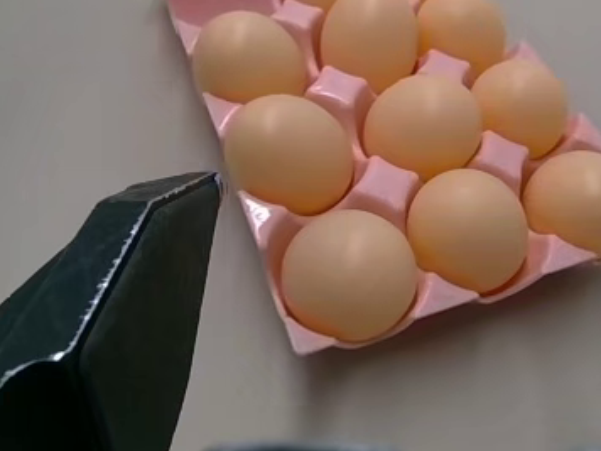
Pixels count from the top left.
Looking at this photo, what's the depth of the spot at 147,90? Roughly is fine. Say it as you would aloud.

Two hundred ninety-four millimetres

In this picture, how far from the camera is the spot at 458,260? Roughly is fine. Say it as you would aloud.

Two hundred two millimetres

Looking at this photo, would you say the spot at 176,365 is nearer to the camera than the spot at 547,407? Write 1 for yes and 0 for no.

1

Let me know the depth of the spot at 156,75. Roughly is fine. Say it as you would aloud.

Three hundred millimetres

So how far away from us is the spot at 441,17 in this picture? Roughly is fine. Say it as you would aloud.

Two hundred sixty-four millimetres

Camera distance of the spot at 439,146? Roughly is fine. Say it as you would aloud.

Two hundred twenty-five millimetres

